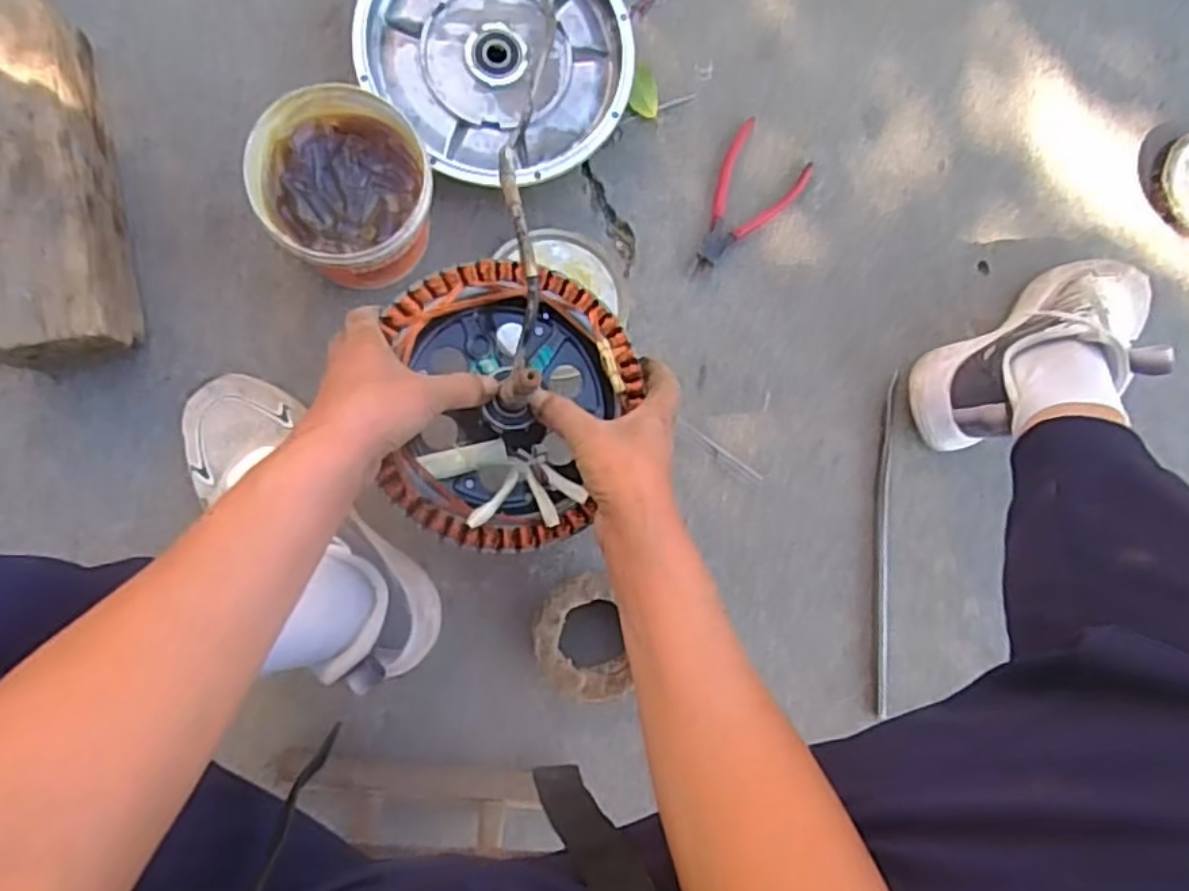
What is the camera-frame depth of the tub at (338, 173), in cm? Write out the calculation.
Edge pixels: (339, 82), (339, 285)
Real size across the view ≈ 15.6 cm
Apparent size = 285 − 82 = 203 px
Focal length ≈ 780 px
Distance from the camera = focal length × real size / apparent size = 780 × 15.6 / 203 = 59.9 cm
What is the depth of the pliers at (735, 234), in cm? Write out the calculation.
Edge pixels: (752, 117), (697, 272)
Real size across the view ≈ 14.4 cm
Apparent size = √((752 − 697)² + (272 − 117)²) = 164 px
Distance from the camera = focal length × real size / apparent size = 780 × 14.4 / 164 = 68.5 cm
